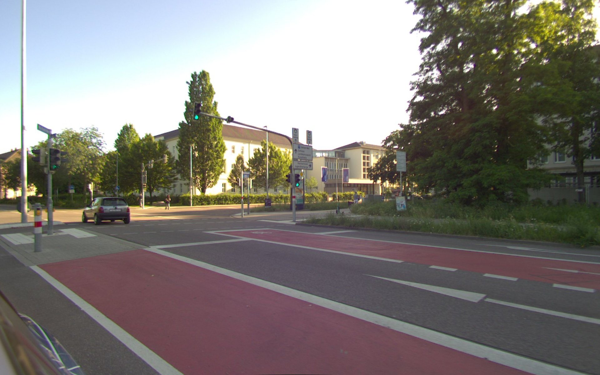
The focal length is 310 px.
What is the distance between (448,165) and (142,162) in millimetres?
46662

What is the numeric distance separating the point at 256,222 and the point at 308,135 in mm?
6498

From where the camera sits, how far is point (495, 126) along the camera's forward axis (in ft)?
57.6

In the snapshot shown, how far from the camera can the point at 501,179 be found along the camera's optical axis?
56.5 ft

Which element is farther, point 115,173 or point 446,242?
point 115,173

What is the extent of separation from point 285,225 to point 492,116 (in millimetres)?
13994

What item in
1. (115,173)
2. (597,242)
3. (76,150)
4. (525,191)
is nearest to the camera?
(597,242)

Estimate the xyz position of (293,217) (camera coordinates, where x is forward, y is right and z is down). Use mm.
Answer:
(22778, -118, 2236)

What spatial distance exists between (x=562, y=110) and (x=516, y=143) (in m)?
3.25

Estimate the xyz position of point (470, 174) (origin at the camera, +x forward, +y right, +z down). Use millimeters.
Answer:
(20289, 11388, -734)

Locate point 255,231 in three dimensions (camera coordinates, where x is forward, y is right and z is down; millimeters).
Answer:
(13485, -1729, 1900)

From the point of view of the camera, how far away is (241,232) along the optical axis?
12.7 metres

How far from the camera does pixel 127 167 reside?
1888 inches

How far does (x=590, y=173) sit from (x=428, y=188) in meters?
21.4

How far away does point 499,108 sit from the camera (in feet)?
65.8

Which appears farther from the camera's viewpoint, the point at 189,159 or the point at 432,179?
the point at 189,159

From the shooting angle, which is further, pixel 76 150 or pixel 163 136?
pixel 163 136

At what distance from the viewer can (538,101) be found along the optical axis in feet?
52.6

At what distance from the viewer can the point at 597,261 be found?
7237 mm

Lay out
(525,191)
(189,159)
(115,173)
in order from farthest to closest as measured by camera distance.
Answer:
1. (115,173)
2. (189,159)
3. (525,191)

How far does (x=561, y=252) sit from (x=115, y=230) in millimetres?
16006

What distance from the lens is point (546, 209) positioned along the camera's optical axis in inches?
584

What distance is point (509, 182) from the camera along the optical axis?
669 inches
